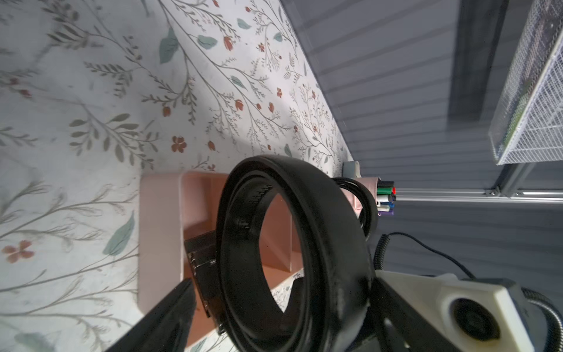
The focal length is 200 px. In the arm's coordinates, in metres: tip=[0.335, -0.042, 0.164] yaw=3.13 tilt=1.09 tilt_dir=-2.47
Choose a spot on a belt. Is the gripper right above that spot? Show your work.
Belt: pixel (335, 244)
Spot straight below the gripper: (179, 258)
Error right in the picture ≈ 0.004 m
Error up in the picture ≈ 0.021 m
Picture right, in the arm's axes = (cos(yaw), sin(yaw)) = (cos(3.13), sin(3.13)) = (-1.000, 0.012)
Picture up, in the arm's axes = (-sin(yaw), cos(yaw)) = (-0.012, -1.000)
Move = error right × picture right + error up × picture up = 0.004 × (-1.000, 0.012) + 0.021 × (-0.012, -1.000) = (-0.004, -0.021) m
Goal = tip + move = (0.335, -0.042) + (-0.004, -0.021) = (0.331, -0.063) m
Length of the move = √((-0.004)² + (-0.021)²) = 0.021 m
Lined up (within 0.02 m)? 0.021 ≥ 0.02, so no
